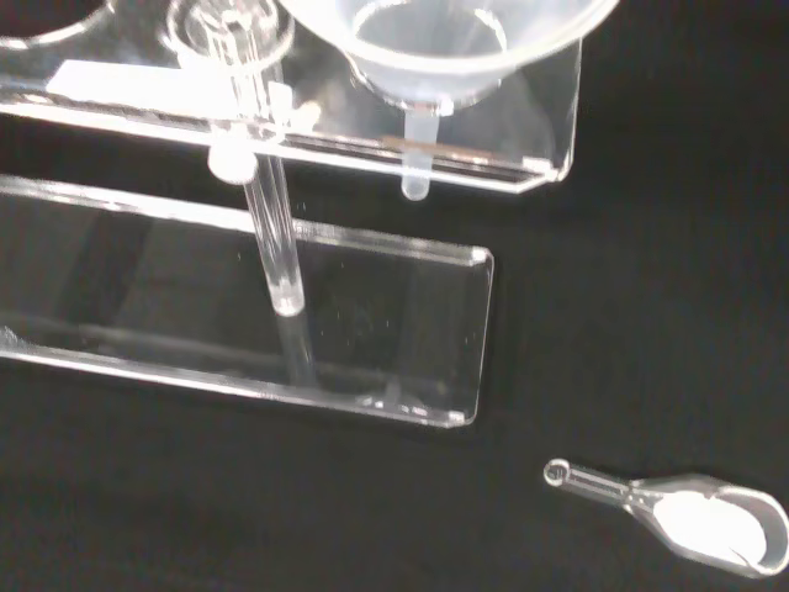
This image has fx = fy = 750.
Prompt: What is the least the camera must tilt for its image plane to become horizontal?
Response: 28°

